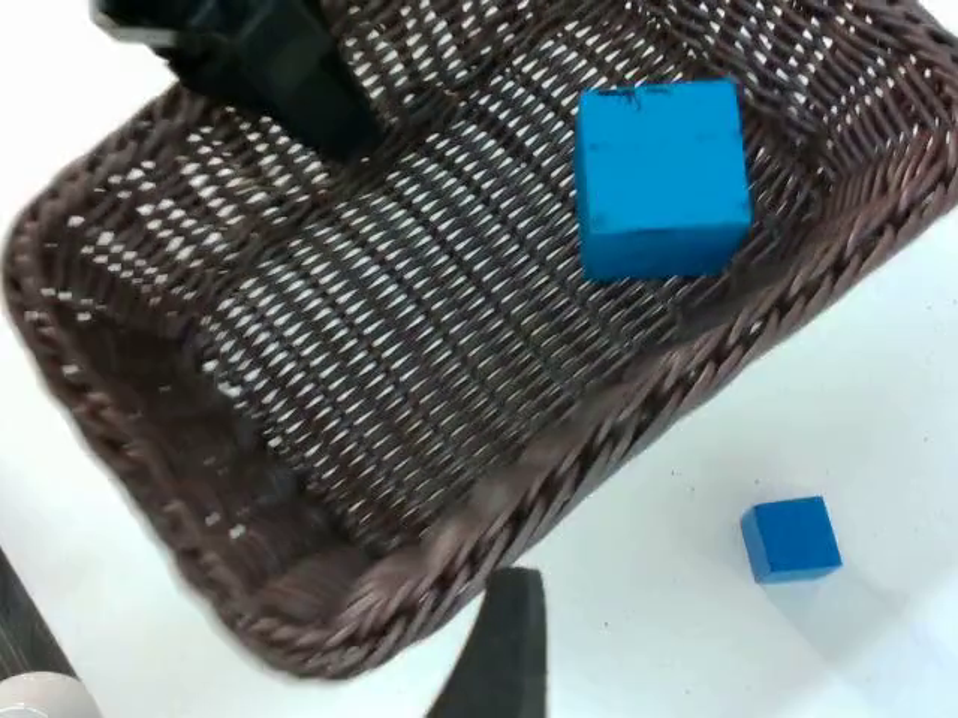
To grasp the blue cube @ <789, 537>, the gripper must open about 3.4cm.
